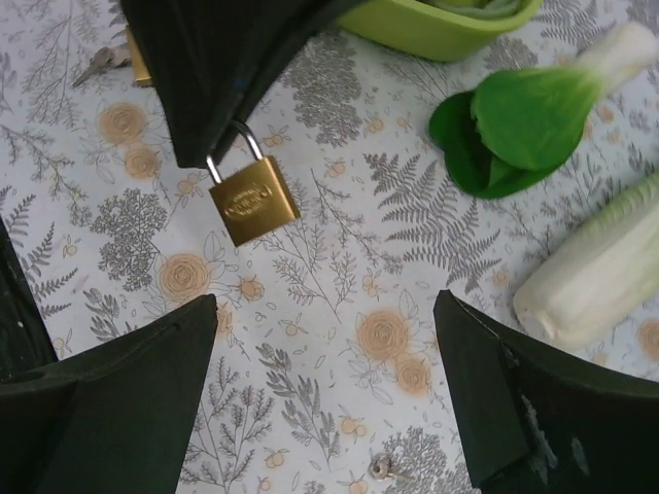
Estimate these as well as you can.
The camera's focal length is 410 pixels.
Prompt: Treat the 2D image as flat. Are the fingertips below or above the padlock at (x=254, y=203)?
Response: below

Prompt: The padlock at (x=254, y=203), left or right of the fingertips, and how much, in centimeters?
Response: 3.2 cm to the left

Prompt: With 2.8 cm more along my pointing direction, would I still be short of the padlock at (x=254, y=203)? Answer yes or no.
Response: yes

